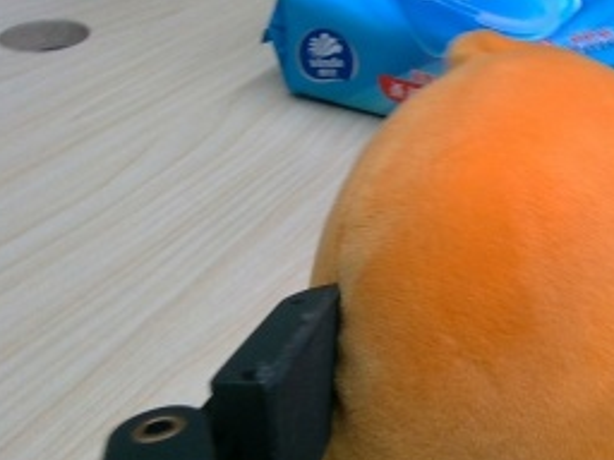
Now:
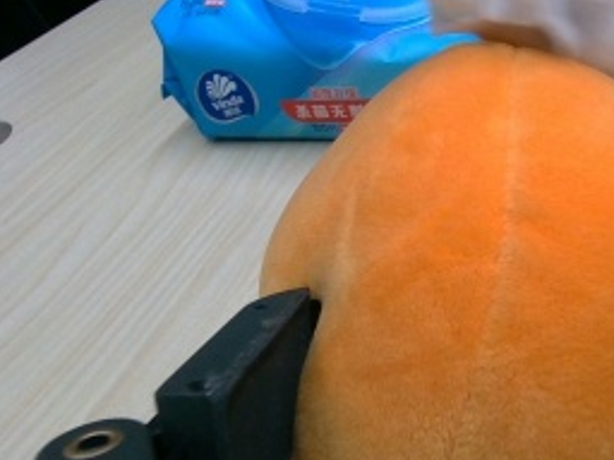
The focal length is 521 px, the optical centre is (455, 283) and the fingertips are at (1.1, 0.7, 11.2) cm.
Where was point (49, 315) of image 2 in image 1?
[110, 218]
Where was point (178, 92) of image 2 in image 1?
[279, 40]
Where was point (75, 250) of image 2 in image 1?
[143, 163]
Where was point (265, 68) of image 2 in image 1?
[375, 40]
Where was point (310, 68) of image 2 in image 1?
[420, 52]
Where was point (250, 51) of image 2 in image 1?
[366, 21]
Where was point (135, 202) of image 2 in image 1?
[211, 132]
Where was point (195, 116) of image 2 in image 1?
[286, 67]
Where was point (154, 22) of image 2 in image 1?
out of view
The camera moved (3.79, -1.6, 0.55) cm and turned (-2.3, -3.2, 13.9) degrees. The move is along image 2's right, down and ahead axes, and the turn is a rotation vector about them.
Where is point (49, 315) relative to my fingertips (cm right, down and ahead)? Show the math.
Same point in image 1: (110, 218)
Lens distortion: small
With the camera's turn undone = (110, 218) rotated by (2.3, 3.2, -13.9) degrees = (142, 278)
Parallax in x = 142 - 49 = 93 px
Pixels from centre = 142 - 455 = -313 px
Depth = (focal length * move right - pixels from centre * move ahead) / parallax = (521 * 3.79 - (-313) * 0.55) / 93 = (1974.59 - (-172.15)) / 93 = 2146.74 / 93 = 23.1 cm
Right of the camera: about -18.3 cm
Down from the camera: about 1.4 cm
From the fingertips = (right, down, depth) - fingertips = (-18.3, 1.4, 23.1) - (1.1, 0.7, 11.2) = (-19.4, 0.7, 11.9) cm
Between the fingers? no
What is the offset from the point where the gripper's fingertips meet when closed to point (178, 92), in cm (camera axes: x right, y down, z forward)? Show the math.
Same point in image 1: (279, 40)
Lens distortion: small
With the camera's turn undone = (279, 40) rotated by (2.3, 3.2, -13.9) degrees = (253, 66)
Parallax in x = 253 - 178 = 75 px
Pixels from centre = 253 - 455 = -202 px
Depth = (focal length * move right - pixels from centre * move ahead) / parallax = (521 * 3.79 - (-202) * 0.55) / 75 = (1974.59 - (-111.1)) / 75 = 2085.69 / 75 = 27.8 cm
Right of the camera: about -15.0 cm
Down from the camera: about -10.3 cm
From the fingertips = (right, down, depth) - fingertips = (-15.0, -10.3, 27.8) - (1.1, 0.7, 11.2) = (-16.1, -11.0, 16.6) cm
Between the fingers? no
